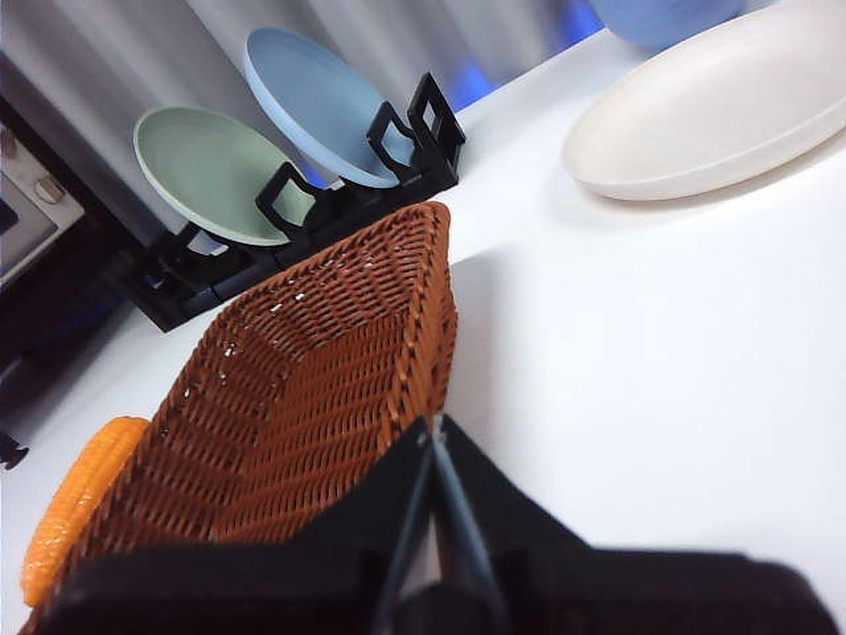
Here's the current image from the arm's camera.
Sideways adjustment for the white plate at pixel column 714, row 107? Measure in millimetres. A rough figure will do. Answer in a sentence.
The arm's lateral step to align the jaws with the white plate at pixel column 714, row 107 is 192 mm to the right.

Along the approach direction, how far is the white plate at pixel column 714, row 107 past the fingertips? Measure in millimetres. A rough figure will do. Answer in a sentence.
In the pointing direction, the distance still to close between the jaws and the white plate at pixel column 714, row 107 is 316 mm.

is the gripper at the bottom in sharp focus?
no, the gripper looks blurry, especially along the bottom edge.

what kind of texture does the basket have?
a woven, wicker-like texture

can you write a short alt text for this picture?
a robot gripper reaches toward a woven basket on a white surface, with colorful plates in a black rack behind it.

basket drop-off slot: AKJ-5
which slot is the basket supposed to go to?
slot AKJ-5

